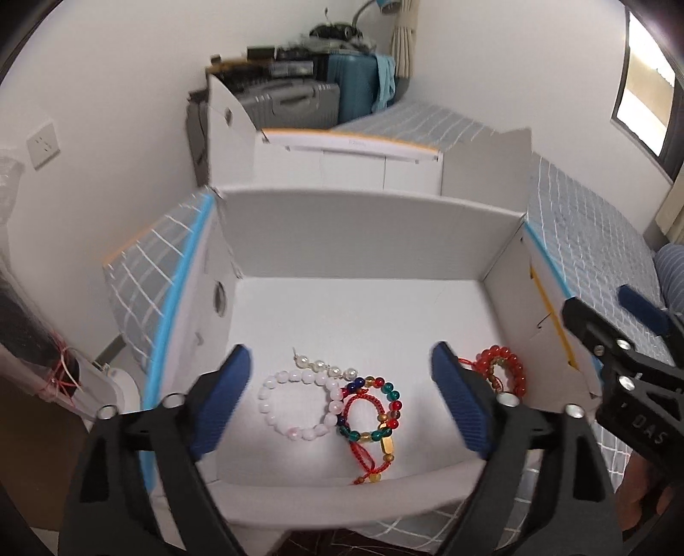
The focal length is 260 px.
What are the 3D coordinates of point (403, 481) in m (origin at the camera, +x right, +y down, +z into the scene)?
(0.056, 0.176, 0.178)

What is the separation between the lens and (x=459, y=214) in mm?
245

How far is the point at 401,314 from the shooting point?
290 millimetres

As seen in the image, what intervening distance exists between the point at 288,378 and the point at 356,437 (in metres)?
0.082

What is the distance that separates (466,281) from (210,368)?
0.323 metres

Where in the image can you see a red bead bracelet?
[502,370]

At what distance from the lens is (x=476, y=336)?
281 millimetres

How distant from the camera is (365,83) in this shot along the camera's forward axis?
0.767m

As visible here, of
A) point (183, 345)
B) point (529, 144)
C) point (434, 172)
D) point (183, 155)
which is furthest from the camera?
point (183, 155)

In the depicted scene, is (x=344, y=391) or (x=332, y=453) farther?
(x=344, y=391)

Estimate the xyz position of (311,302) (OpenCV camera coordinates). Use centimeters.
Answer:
(-3.1, 2.3, 28.6)

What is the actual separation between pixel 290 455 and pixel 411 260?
239 millimetres

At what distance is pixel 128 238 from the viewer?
0.615m

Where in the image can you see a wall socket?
(43, 143)

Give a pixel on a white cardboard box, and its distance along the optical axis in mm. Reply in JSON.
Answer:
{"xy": [367, 223], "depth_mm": 249}

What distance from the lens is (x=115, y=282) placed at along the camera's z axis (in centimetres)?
29.6

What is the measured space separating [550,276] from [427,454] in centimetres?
21.6

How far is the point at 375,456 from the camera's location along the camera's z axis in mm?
192

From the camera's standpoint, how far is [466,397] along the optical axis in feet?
0.245

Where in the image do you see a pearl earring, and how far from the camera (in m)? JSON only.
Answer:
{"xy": [327, 366], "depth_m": 0.241}

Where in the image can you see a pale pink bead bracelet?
[295, 406]

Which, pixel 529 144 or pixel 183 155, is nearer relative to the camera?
pixel 529 144
